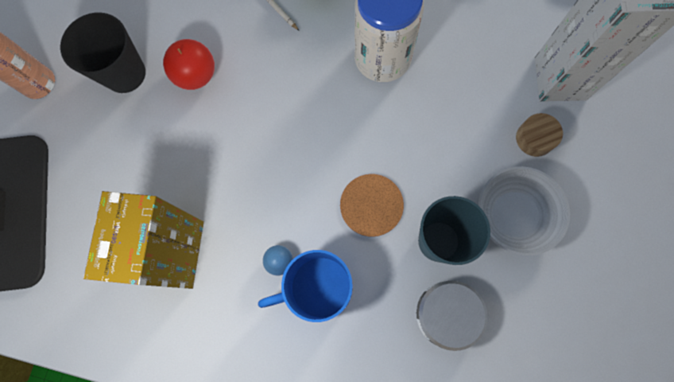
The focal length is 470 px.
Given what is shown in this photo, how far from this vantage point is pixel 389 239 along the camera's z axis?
0.645 m

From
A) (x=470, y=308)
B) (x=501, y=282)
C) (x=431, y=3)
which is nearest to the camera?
(x=470, y=308)

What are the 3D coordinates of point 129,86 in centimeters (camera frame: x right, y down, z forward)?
(-30.3, -15.3, 69.1)

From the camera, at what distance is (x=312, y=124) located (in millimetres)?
687

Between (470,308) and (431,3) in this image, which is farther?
(431,3)

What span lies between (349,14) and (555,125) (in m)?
0.342

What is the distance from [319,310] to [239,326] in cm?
10.8

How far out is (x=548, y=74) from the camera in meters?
0.652

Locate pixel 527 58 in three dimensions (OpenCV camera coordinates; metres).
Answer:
(0.281, -0.196, 0.699)

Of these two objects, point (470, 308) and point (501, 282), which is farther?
point (501, 282)

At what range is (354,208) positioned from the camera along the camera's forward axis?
0.652 m

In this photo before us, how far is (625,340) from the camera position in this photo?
1.989ft

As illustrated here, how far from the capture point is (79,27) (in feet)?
2.117

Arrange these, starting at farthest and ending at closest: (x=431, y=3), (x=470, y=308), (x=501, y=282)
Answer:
(x=431, y=3) → (x=501, y=282) → (x=470, y=308)

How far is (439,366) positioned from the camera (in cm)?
60.6

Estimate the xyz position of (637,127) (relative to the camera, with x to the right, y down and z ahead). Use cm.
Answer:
(42.6, -8.9, 66.9)

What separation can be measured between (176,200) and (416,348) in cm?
38.4

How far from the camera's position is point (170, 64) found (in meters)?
0.649

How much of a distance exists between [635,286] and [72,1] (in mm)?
921

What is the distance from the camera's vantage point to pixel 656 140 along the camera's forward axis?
2.179 feet

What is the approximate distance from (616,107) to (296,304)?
20.87 inches

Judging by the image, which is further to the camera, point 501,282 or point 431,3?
point 431,3

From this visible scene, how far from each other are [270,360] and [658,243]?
53.8 cm
